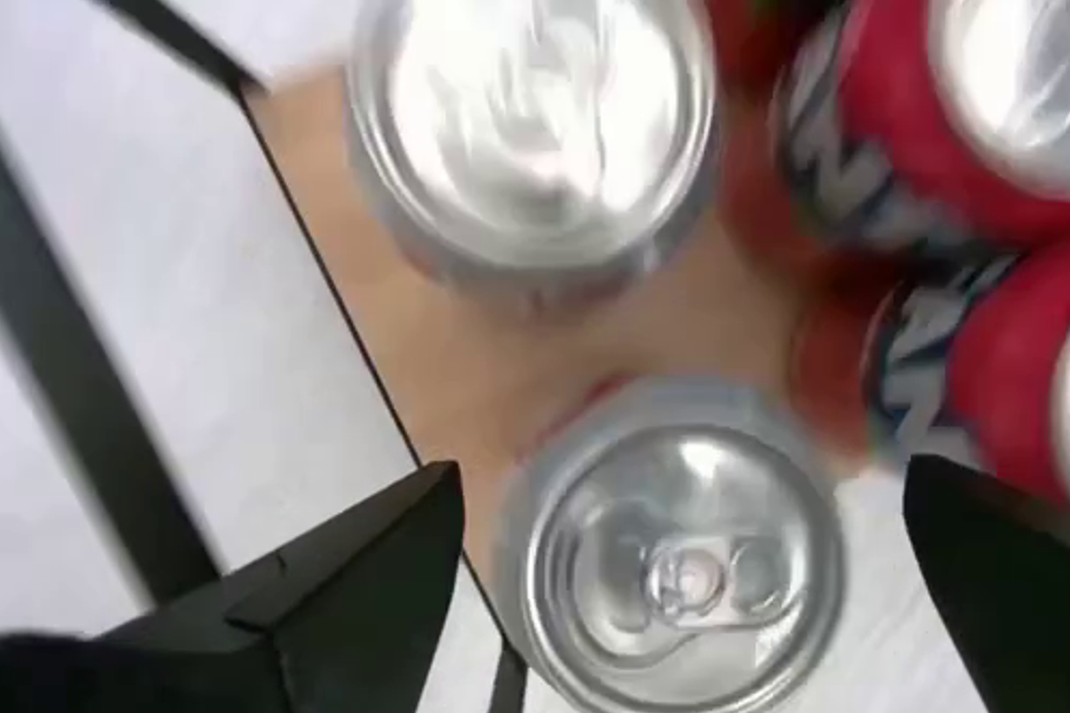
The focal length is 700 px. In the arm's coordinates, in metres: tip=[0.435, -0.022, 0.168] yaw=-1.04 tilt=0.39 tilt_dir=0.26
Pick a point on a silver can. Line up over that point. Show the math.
Silver can: pixel (681, 561)
Spot straight below the gripper: (679, 504)
Error right in the image ≈ -0.003 m
Error up in the image ≈ -0.005 m
Image right, in the arm's axes = (cos(yaw), sin(yaw)) = (cos(-1.04), sin(-1.04)) = (0.506, -0.862)
Image up, in the arm's axes = (-sin(yaw), cos(yaw)) = (0.862, 0.506)
Move = error right * image right + error up * image up = -0.003 * (0.506, -0.862) + (-0.005) * (0.862, 0.506) = (-0.006, 0.000) m
Target = tip + move = (0.435, -0.022) + (-0.006, 0.000) = (0.429, -0.022) m
Length of the move = sqrt((-0.006)^2 + 0.000^2) = 0.006 m
Lined up already (within 0.02 m)? 0.006 < 0.02, so yes
